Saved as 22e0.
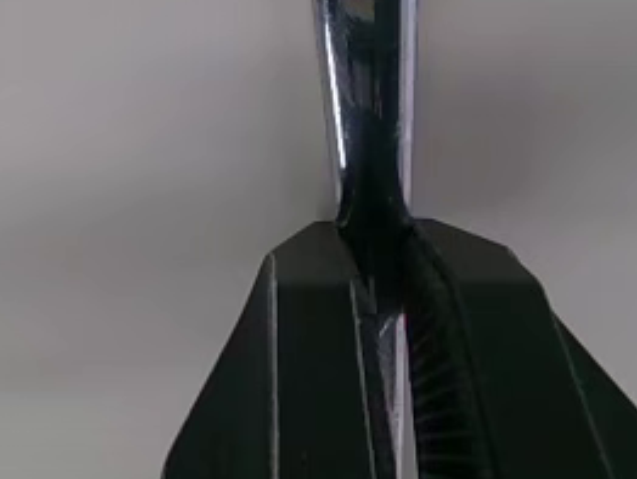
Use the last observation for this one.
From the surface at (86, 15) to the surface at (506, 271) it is 1.7in.
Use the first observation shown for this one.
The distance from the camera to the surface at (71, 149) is 3.7in.
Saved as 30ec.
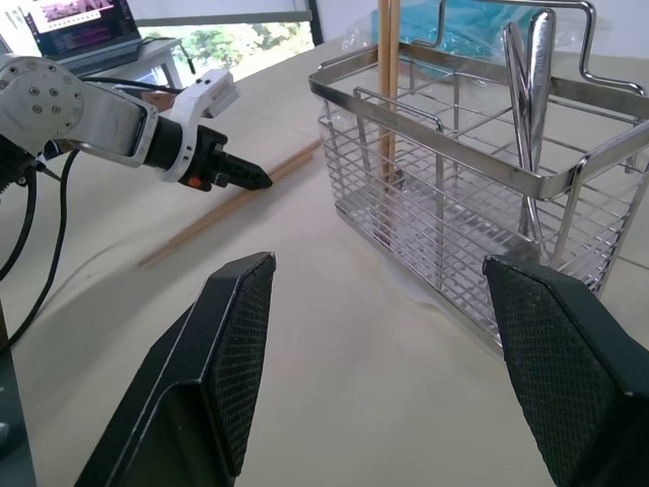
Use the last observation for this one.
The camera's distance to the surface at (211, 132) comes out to 15.5in.
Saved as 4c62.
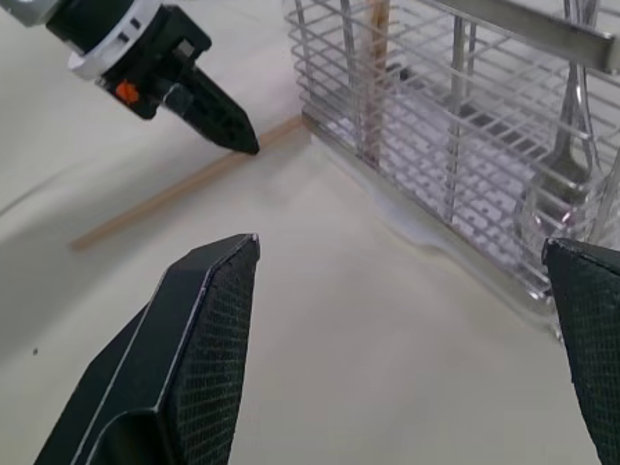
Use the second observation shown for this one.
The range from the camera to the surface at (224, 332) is 2.5in.
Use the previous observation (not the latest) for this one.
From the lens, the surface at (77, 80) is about 11.7in away.
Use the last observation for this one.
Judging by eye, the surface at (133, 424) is 2.3in from the camera.
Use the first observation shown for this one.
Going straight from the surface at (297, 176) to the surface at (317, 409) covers 1.6in.
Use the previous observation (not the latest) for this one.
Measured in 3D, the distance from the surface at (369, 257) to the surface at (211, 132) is 7.8in.
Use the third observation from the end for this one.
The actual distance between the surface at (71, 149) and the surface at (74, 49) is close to 0.4in.
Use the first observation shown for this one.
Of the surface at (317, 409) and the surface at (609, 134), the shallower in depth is the surface at (317, 409).
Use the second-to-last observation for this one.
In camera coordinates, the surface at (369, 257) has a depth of 13.3in.
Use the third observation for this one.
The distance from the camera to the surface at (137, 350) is 2.5in.
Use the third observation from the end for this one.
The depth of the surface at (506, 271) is 3.1in.
